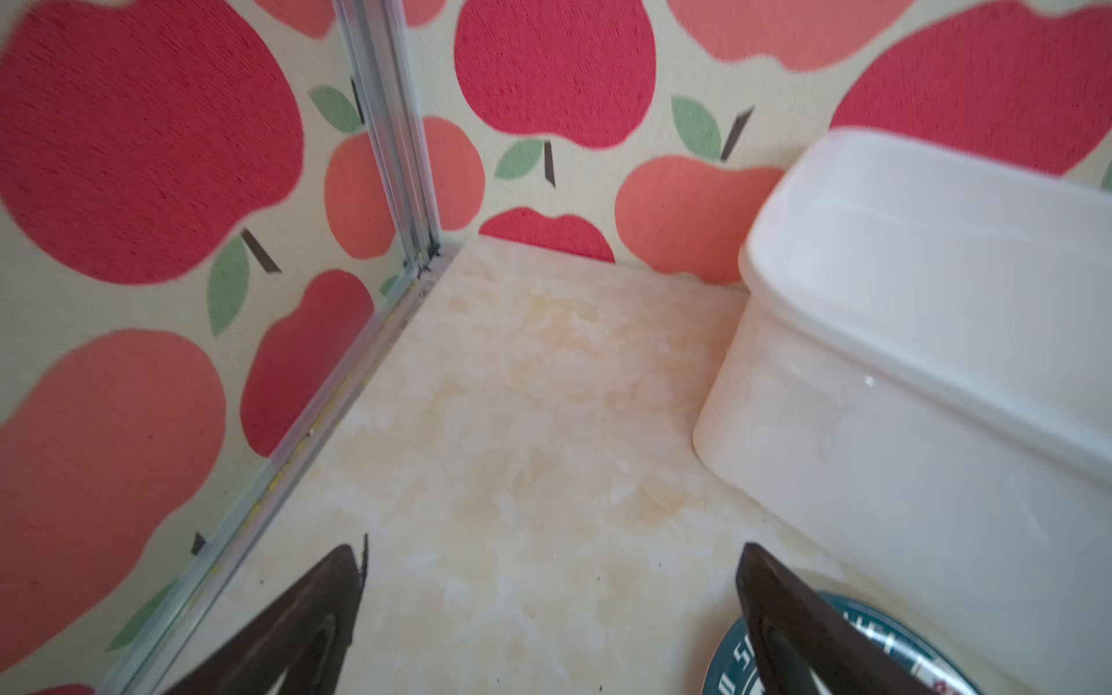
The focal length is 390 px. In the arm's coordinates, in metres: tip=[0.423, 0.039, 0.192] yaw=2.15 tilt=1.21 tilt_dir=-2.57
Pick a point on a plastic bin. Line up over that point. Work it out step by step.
Plastic bin: at (905, 416)
Going straight down, the gripper lands at: (544, 656)
Error right in the picture ≈ 0.176 m
Error up in the picture ≈ 0.074 m
Picture right, in the arm's axes = (cos(yaw), sin(yaw)) = (cos(2.15), sin(2.15)) = (-0.547, 0.837)
Picture up, in the arm's axes = (-sin(yaw), cos(yaw)) = (-0.837, -0.547)
Move = error right · picture right + error up · picture up = 0.176 · (-0.547, 0.837) + 0.074 · (-0.837, -0.547) = (-0.158, 0.107) m
Goal = tip + move = (0.423, 0.039) + (-0.158, 0.107) = (0.265, 0.146) m
Distance to move = √((-0.158)² + 0.107²) = 0.191 m
Lined up to begin with (within 0.02 m)? 0.191 ≥ 0.02, so no
